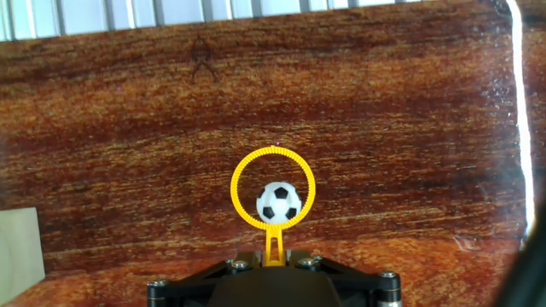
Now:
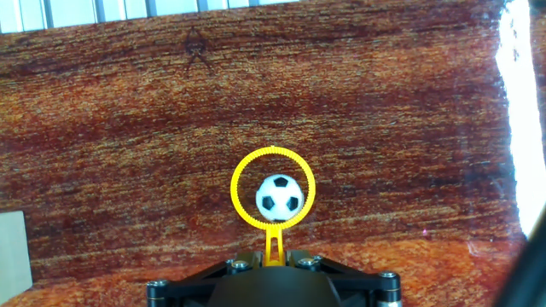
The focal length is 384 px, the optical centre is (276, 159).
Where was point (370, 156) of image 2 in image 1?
[364, 160]
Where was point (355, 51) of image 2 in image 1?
[352, 61]
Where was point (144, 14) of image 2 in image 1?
[153, 23]
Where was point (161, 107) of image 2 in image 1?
[168, 111]
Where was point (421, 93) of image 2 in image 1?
[412, 101]
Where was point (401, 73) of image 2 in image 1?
[394, 82]
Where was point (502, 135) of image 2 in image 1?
[488, 141]
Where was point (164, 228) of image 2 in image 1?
[169, 224]
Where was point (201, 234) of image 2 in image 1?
[204, 230]
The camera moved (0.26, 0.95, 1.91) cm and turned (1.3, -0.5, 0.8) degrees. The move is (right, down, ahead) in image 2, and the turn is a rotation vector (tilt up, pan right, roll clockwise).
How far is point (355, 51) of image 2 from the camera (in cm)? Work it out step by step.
Same point in image 1: (352, 61)
Lens distortion: small
Corrected for the turn = (352, 61) rotated by (-1.3, 0.5, -0.8) degrees = (354, 69)
Disparity in y = 69 - 51 = 18 px
Pixels from centre = 69 - 159 = -90 px
Depth = (focal length * move down - pixels from centre * move ahead) / disparity = (384 * 0.95 - (-90) * 1.91) / 18 = (364.8 - (-171.9)) / 18 = 536.7 / 18 = 29.8 cm
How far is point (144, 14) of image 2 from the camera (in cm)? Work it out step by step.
Same point in image 1: (153, 23)
Lens distortion: small
Corrected for the turn = (153, 23) rotated by (-1.3, 0.5, -0.8) degrees = (156, 35)
Disparity in y = 35 - 14 = 21 px
Pixels from centre = 35 - 159 = -124 px
Depth = (focal length * move down - pixels from centre * move ahead) / disparity = (384 * 0.95 - (-124) * 1.91) / 21 = (364.8 - (-236.84)) / 21 = 601.64 / 21 = 28.6 cm
